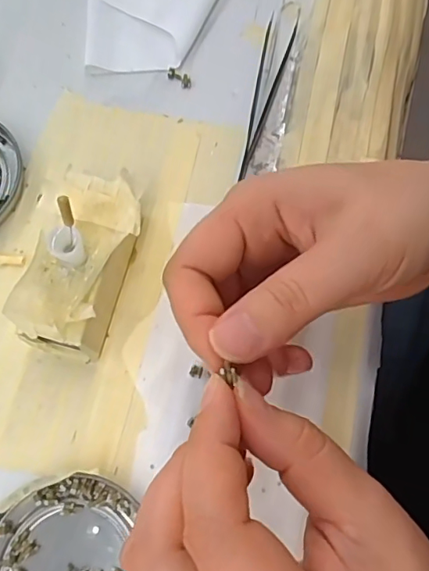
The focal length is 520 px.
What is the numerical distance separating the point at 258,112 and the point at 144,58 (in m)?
0.076

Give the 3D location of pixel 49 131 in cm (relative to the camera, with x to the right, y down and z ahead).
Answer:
(-9.2, -8.6, 28.9)

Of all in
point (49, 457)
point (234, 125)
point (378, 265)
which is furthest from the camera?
point (234, 125)

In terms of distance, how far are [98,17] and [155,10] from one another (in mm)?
35

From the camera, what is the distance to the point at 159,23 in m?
0.303

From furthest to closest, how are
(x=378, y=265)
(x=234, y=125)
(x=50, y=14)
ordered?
1. (x=50, y=14)
2. (x=234, y=125)
3. (x=378, y=265)

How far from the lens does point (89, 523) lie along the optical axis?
22.9 cm

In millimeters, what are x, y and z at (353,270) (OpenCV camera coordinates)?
(44, -5, 161)

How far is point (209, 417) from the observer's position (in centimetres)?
14.8

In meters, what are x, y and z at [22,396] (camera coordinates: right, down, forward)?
(-0.090, 0.052, 0.247)

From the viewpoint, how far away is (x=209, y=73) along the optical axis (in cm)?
29.5

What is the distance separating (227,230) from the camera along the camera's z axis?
7.14 inches

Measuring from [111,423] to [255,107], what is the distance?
0.186m

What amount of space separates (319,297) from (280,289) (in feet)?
0.041

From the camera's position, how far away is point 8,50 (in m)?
0.309

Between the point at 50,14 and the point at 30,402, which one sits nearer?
the point at 30,402

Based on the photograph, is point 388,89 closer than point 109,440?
No

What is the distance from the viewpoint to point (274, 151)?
0.281 metres

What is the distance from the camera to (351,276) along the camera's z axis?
0.528 feet

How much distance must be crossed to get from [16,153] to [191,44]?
0.388 ft

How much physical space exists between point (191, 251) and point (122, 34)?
7.54 inches

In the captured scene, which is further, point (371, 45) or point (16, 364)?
point (371, 45)

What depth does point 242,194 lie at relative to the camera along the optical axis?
18.4 centimetres
